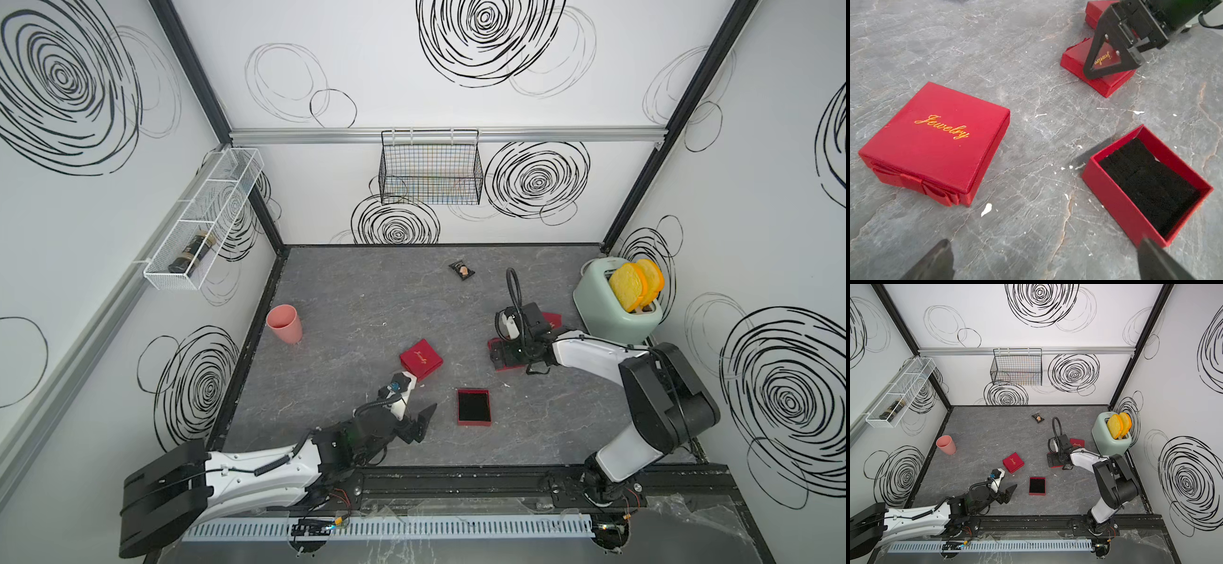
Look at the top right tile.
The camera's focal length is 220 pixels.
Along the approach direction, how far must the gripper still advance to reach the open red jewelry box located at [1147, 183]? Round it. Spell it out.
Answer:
Ten centimetres
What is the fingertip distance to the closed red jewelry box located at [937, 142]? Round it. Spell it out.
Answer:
Twelve centimetres
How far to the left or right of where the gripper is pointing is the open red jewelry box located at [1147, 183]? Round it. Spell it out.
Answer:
Right by ten centimetres
